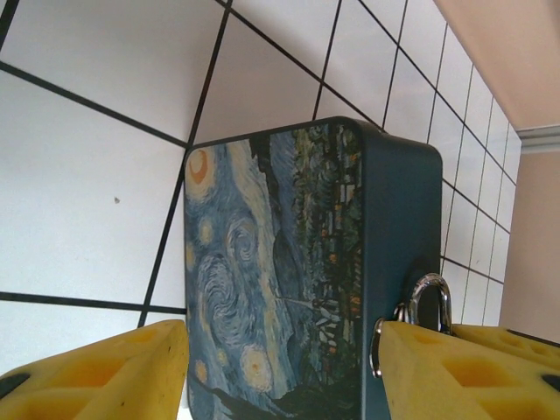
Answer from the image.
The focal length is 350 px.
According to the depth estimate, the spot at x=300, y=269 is 15 centimeters from the camera.
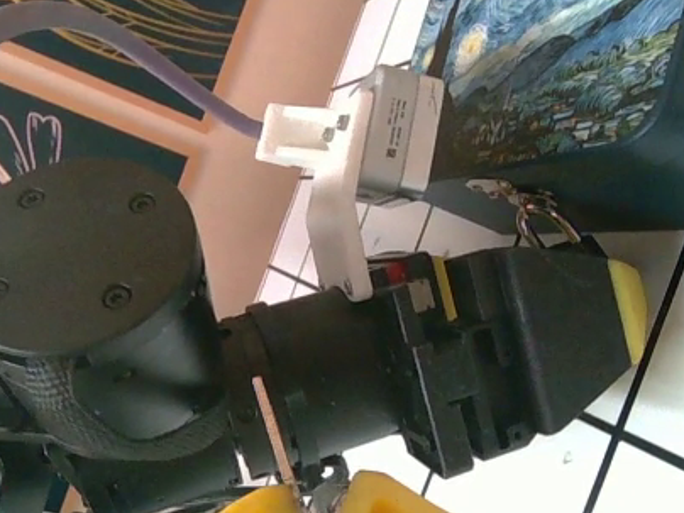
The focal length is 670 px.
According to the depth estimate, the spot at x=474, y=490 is 31 centimeters from the camera.
